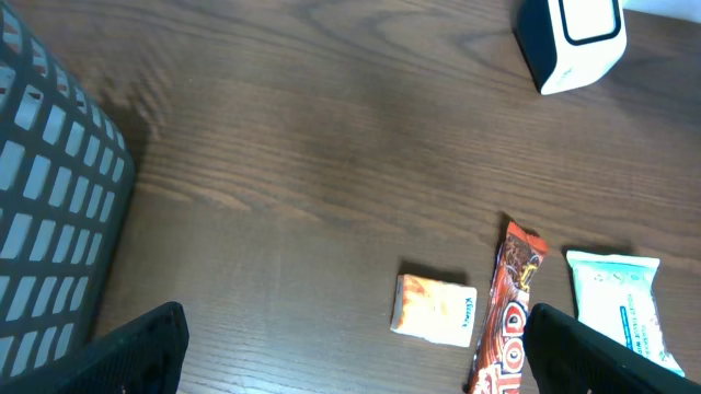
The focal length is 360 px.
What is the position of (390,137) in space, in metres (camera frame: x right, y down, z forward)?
(0.041, -0.068, 0.400)

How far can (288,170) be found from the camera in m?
0.380

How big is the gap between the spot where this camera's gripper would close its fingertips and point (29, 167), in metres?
0.229

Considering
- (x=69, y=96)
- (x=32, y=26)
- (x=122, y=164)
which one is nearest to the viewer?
(x=69, y=96)

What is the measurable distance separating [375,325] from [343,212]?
117 millimetres

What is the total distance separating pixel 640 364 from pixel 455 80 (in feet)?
1.335

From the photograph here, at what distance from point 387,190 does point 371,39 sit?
7.46 inches

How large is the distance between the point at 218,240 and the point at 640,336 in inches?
16.40

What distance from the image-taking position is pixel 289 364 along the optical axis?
1.097 feet

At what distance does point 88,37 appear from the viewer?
39.6 cm

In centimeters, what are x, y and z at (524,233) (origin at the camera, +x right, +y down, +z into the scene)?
(17.4, 3.6, 36.1)

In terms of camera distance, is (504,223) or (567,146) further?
(567,146)

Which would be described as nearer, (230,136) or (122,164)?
(122,164)

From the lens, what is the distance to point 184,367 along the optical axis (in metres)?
0.326

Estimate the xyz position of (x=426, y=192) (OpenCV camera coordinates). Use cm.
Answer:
(7.9, -0.7, 38.8)

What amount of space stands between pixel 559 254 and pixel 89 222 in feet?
1.475

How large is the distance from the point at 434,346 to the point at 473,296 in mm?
66

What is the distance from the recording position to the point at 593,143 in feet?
1.384

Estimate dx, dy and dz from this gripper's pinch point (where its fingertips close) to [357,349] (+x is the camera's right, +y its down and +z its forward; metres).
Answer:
(0.005, 0.113, 0.248)

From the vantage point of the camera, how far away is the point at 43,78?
0.694 ft

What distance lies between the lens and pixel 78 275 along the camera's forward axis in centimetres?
28.1

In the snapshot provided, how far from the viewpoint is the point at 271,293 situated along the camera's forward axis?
13.73 inches

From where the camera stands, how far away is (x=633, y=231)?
399mm

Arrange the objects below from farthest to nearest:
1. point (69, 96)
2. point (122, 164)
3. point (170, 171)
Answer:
point (170, 171) → point (122, 164) → point (69, 96)

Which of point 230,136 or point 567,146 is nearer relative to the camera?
point 230,136

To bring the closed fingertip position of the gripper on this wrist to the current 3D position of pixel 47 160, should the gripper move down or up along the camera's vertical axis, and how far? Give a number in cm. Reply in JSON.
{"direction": "up", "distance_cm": 5.8}

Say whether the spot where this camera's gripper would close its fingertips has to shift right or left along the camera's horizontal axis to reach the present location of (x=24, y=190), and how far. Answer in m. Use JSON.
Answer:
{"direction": "left", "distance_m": 0.194}
